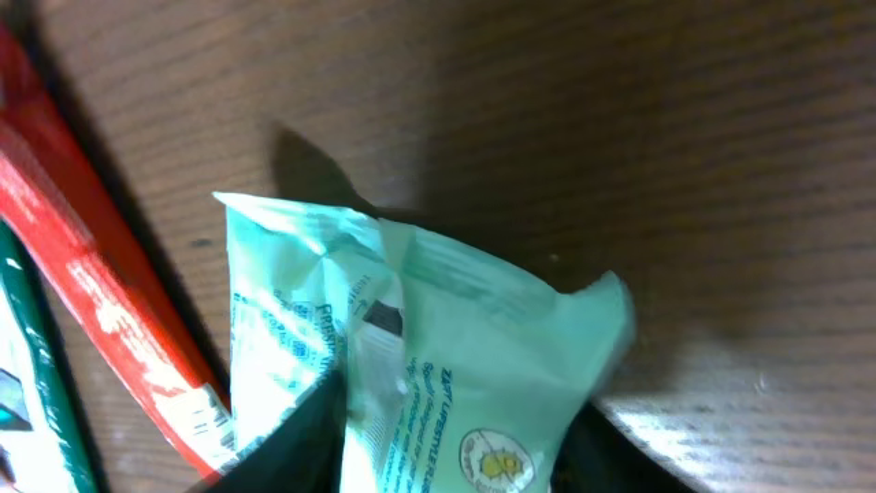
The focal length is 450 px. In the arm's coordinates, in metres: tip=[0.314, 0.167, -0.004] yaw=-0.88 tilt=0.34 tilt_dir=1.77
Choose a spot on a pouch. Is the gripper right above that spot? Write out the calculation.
Pouch: at (452, 358)
Going straight down, the gripper lands at: (433, 407)
Error right in the picture ≈ 0.007 m
Error up in the picture ≈ 0.019 m
Picture right, in the arm's axes = (cos(yaw), sin(yaw)) = (cos(-0.88), sin(-0.88)) = (0.637, -0.771)
Picture up, in the arm's axes = (-sin(yaw), cos(yaw)) = (0.771, 0.637)
Move = error right × picture right + error up × picture up = 0.007 × (0.637, -0.771) + 0.019 × (0.771, 0.637) = (0.019, 0.007) m
Goal = tip + move = (0.314, 0.167) + (0.019, 0.007) = (0.333, 0.174) m
Length of the move = √(0.019² + 0.007²) = 0.02025 m
Lined up (within 0.02 m)? 0.02025 ≥ 0.02, so no
